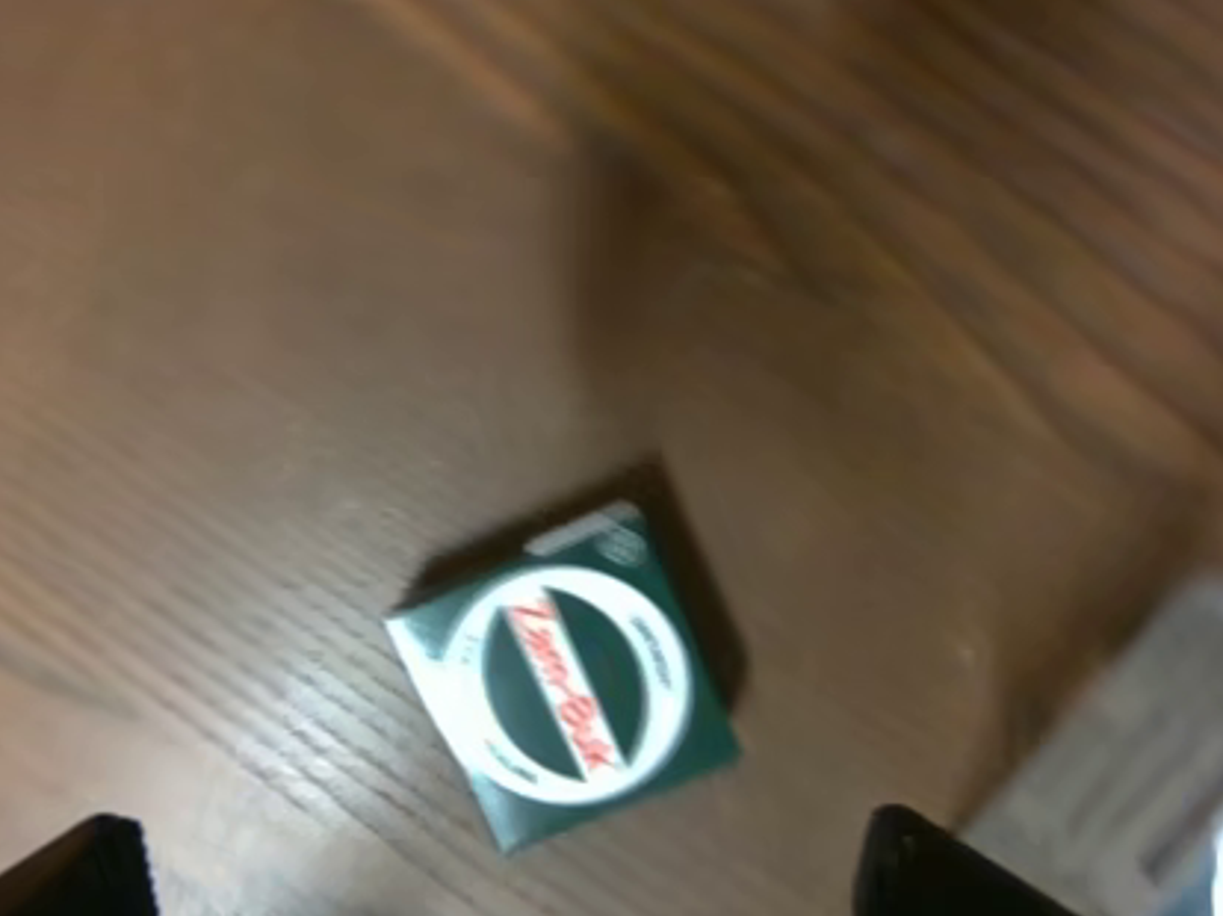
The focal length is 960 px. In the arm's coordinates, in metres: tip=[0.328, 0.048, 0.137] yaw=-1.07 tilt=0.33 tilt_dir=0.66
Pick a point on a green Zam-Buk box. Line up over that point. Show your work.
Green Zam-Buk box: at (547, 651)
Spot straight below the gripper: (507, 602)
Offset right in the image: about 0.010 m
Offset up in the image: about -0.011 m
Image right, in the arm's axes = (cos(yaw), sin(yaw)) = (cos(-1.07), sin(-1.07)) = (0.480, -0.877)
Image up, in the arm's axes = (-sin(yaw), cos(yaw)) = (0.877, 0.480)
Move = offset right * image right + offset up * image up = 0.010 * (0.480, -0.877) + (-0.011) * (0.877, 0.480) = (-0.005, -0.014) m
New position = tip + move = (0.328, 0.048) + (-0.005, -0.014) = (0.323, 0.034) m
Length of the move = sqrt((-0.005)^2 + (-0.014)^2) = 0.015 m
Already lined up (within 0.02 m)? 0.015 < 0.02, so yes
